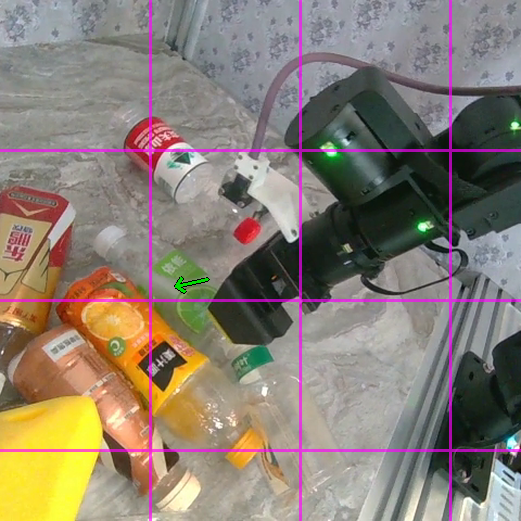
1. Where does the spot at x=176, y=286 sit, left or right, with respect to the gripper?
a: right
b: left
b
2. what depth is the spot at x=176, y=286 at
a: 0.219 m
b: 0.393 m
b
